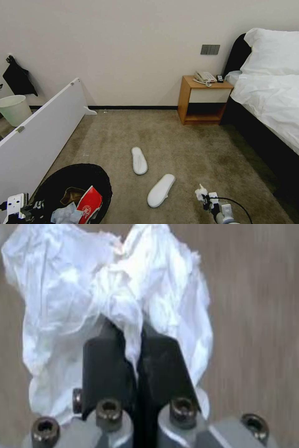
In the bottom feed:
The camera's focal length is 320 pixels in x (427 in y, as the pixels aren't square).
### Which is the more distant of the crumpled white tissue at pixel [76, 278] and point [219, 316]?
Point [219, 316]

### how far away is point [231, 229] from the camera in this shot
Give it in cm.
39.9 centimeters

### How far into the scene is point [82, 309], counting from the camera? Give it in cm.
13.1 centimeters

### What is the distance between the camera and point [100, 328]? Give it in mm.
134 millimeters

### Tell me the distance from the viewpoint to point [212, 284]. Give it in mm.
354 millimeters

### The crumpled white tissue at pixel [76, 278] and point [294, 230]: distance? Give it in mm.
356 millimeters

